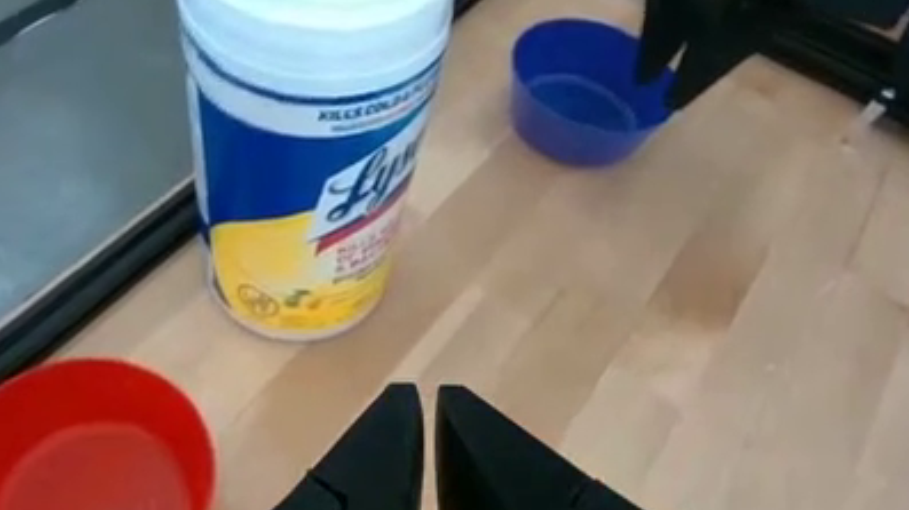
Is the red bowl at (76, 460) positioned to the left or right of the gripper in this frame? I'd say left.
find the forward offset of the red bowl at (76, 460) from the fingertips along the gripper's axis Estimated 216 millimetres.
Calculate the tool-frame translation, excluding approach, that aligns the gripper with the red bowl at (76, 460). You'd move 148 millimetres left and 149 millimetres down.
